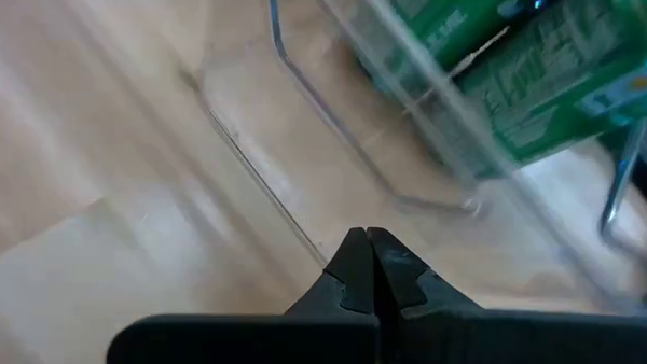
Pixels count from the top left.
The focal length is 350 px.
Q1. How far away from the viewer does the point at (345, 209) sit (centimeters)?
A1. 18.0

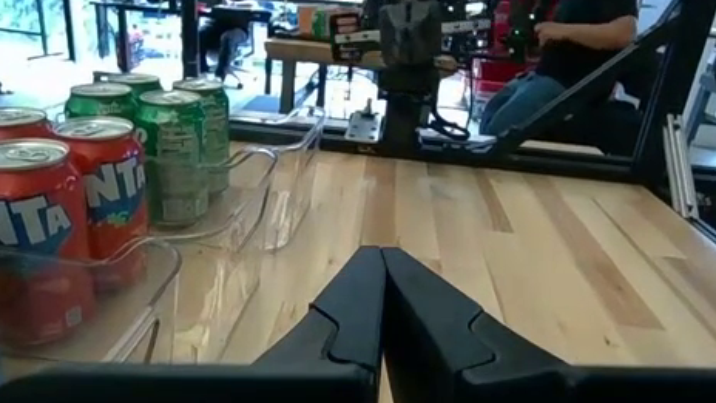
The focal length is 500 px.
Q2. How far away from the viewer does the point at (67, 402) sit (centimeters)?
A2. 3.5

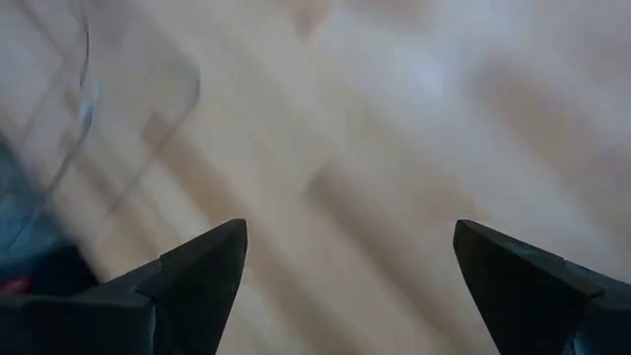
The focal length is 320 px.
Q3. How far away from the viewer does the point at (224, 177) sit (centimeters)?
A3. 27.8

